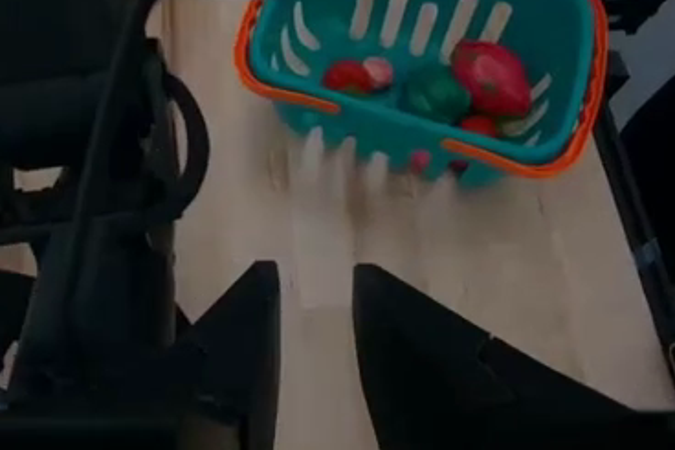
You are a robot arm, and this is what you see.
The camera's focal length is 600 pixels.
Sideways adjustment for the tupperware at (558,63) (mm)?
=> 201 millimetres to the right
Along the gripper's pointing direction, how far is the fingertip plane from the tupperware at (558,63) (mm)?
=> Approx. 333 millimetres
